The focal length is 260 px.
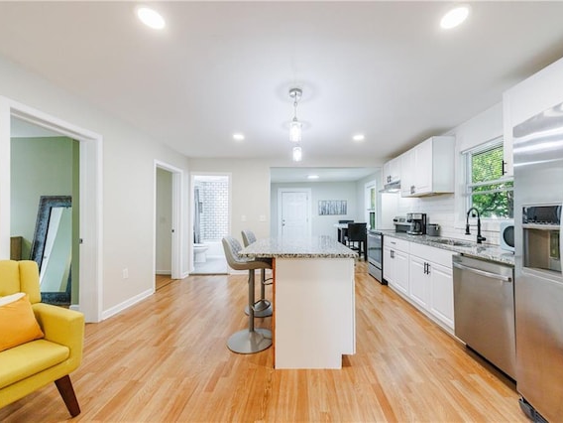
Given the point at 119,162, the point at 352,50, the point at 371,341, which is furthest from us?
the point at 119,162

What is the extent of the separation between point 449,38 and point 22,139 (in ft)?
16.5

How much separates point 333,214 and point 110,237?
264 inches

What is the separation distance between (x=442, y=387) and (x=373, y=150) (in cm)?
372

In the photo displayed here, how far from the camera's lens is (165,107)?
284 cm

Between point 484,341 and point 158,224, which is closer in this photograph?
point 484,341

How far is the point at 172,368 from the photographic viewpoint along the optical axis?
2007 millimetres

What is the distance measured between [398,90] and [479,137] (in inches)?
51.4

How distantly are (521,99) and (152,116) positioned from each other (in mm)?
3642

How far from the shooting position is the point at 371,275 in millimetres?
4764

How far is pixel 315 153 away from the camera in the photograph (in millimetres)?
4794

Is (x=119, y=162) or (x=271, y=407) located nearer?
(x=271, y=407)

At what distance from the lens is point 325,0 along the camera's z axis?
1.36m

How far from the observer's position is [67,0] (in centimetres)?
145

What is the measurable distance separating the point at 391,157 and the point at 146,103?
4247 mm

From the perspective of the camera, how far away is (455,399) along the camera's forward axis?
5.15ft

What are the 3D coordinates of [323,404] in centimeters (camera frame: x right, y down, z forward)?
(27, 120, 157)

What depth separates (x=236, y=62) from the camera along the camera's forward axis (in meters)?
1.94

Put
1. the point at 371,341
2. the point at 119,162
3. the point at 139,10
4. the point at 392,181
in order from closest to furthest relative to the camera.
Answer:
the point at 139,10 → the point at 371,341 → the point at 119,162 → the point at 392,181

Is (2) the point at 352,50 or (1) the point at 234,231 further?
(1) the point at 234,231

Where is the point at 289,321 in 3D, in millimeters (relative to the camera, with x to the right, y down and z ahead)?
(71, 840, 1956)

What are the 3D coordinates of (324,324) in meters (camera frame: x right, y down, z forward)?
(0.34, 0.86, 1.94)

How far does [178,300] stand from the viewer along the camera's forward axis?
3.64 meters
